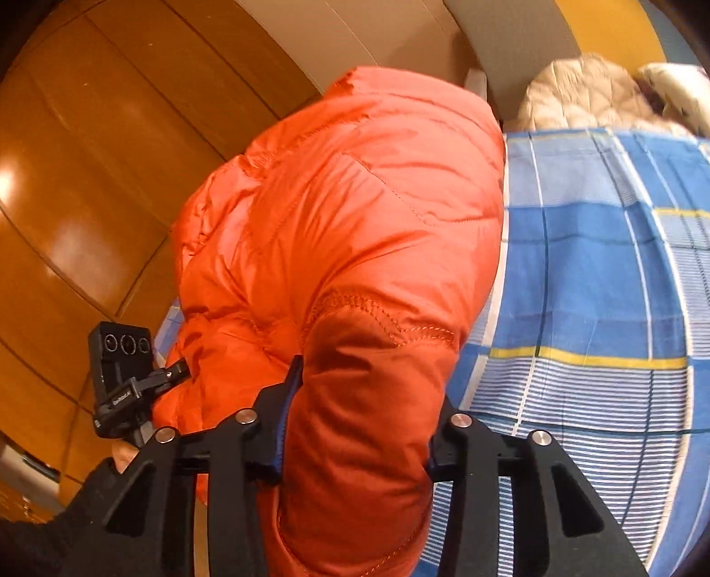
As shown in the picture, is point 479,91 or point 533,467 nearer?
point 533,467

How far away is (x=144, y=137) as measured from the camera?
74.6cm

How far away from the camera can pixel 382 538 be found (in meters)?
0.059

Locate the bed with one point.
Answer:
(602, 312)

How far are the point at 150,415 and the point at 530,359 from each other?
1.006 feet

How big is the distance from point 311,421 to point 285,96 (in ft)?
5.365

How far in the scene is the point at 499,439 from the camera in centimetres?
6.8

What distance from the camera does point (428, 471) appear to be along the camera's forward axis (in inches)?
2.57

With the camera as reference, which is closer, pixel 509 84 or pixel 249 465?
pixel 249 465

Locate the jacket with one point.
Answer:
(345, 249)

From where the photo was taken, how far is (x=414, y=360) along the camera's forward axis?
0.077m

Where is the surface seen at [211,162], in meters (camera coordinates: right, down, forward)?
(-0.619, -0.549, 1.001)

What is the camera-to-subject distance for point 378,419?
71 mm

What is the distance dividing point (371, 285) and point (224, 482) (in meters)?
0.070

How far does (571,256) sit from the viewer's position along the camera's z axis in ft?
0.635

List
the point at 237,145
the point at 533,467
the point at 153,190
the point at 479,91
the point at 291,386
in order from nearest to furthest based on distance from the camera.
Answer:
the point at 533,467, the point at 291,386, the point at 479,91, the point at 153,190, the point at 237,145

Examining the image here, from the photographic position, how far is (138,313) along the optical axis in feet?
2.634

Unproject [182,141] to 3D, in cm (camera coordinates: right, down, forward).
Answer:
(-71.7, -62.1, 87.9)

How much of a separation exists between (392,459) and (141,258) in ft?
3.650
